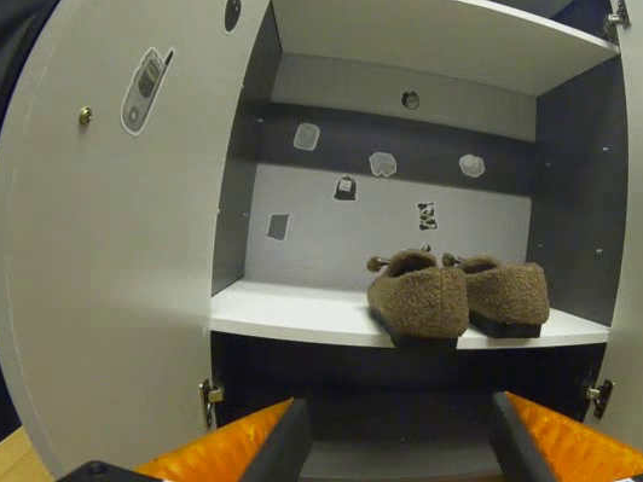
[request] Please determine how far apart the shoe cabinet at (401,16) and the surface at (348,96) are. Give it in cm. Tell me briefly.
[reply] The 3D distance between the shoe cabinet at (401,16) and the surface at (348,96) comes to 20.3 centimeters.
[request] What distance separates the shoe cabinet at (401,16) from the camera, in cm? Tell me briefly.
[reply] The shoe cabinet at (401,16) has a depth from the camera of 46.3 centimeters.
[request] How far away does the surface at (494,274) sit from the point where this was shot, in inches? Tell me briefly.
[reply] The surface at (494,274) is at a depth of 14.6 inches.
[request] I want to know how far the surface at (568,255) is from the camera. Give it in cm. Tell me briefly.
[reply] Measured from the camera, the surface at (568,255) is 52.5 centimeters away.
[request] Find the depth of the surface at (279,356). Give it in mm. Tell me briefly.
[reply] In this image, the depth of the surface at (279,356) is roughly 601 millimeters.
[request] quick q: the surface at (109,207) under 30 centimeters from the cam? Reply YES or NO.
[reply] YES
